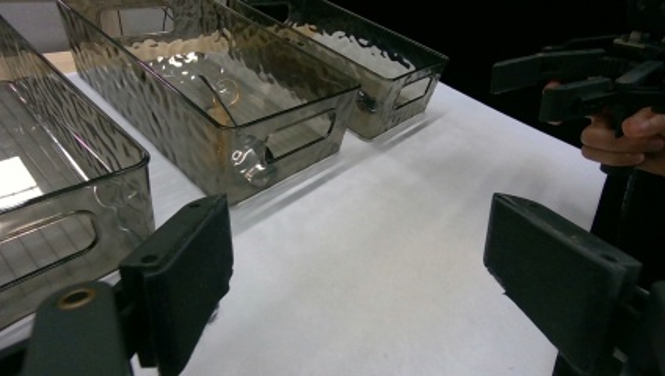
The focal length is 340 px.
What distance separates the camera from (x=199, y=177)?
26.6cm

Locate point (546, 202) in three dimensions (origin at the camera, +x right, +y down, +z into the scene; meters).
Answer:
(0.241, 0.016, 0.380)

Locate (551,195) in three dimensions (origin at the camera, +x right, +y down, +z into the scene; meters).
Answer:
(0.256, 0.008, 0.395)

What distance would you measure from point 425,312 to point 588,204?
295 mm

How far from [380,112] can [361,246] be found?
6.37 inches

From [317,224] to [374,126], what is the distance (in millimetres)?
152

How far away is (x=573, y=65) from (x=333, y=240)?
24.1 cm

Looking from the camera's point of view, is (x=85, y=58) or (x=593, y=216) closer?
(x=85, y=58)

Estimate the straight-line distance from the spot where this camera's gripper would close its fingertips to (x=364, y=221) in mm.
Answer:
181

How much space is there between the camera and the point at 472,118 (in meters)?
0.504

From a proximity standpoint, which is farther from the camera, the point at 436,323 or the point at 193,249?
the point at 436,323

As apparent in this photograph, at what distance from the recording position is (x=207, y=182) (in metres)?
0.261

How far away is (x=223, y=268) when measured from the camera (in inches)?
3.66

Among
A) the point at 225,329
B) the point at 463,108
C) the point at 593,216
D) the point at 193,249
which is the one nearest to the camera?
the point at 193,249

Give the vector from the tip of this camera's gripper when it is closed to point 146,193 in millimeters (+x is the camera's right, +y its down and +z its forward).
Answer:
(-114, -5, 78)

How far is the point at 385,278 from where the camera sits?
0.829 feet

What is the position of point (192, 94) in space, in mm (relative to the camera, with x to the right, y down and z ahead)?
(-154, -103, 374)

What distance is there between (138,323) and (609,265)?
8.8cm

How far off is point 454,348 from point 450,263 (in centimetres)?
7.3

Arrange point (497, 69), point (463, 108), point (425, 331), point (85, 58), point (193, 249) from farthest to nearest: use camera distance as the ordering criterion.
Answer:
point (463, 108) → point (85, 58) → point (497, 69) → point (425, 331) → point (193, 249)

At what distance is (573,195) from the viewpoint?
40.7 centimetres

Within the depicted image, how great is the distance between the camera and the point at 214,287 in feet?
0.284

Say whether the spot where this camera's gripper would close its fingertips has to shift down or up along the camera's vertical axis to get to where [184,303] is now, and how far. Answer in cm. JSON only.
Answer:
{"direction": "down", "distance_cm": 1.7}

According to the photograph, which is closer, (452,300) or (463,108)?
(452,300)

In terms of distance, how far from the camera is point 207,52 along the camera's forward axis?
44.6 centimetres

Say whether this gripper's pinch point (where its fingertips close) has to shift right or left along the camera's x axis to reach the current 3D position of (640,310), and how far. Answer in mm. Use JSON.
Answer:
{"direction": "right", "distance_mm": 46}

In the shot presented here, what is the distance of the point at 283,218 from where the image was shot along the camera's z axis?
0.274 m
